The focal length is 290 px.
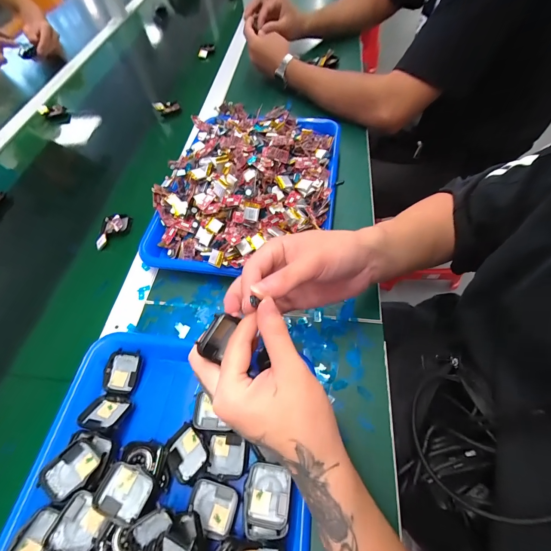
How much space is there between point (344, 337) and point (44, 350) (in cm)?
37.6

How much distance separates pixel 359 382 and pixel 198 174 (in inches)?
13.37

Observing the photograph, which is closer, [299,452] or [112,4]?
[299,452]

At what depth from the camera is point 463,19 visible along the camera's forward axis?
40.8 cm

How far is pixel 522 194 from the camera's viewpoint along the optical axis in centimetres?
27.1

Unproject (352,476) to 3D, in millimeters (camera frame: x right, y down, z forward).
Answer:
(52, 135, 193)

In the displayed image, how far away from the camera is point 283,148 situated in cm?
40.8

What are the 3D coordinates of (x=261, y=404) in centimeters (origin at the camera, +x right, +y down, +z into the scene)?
(-0.9, 8.4, 18.8)

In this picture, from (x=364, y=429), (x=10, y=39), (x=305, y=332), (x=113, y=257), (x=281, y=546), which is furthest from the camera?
(x=10, y=39)

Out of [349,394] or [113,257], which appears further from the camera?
[113,257]

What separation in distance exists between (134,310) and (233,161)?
0.24 meters

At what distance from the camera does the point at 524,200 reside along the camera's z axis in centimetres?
26.7

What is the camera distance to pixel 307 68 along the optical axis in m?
0.55

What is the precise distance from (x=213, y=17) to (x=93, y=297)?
6.205 feet

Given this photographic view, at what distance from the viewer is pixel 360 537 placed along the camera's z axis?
17.8 centimetres

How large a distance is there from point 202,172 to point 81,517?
0.40 metres

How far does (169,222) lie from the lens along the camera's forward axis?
15.82 inches

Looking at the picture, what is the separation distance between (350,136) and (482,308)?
15.85 inches

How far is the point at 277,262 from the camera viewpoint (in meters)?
0.26

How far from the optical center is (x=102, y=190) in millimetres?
1074

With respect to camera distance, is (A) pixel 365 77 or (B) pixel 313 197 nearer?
(B) pixel 313 197

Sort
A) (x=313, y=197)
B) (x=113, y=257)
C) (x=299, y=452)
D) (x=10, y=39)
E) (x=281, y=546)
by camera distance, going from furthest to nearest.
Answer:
(x=10, y=39)
(x=113, y=257)
(x=313, y=197)
(x=281, y=546)
(x=299, y=452)

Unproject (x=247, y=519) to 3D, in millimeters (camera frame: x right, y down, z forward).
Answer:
(-23, 198, 233)
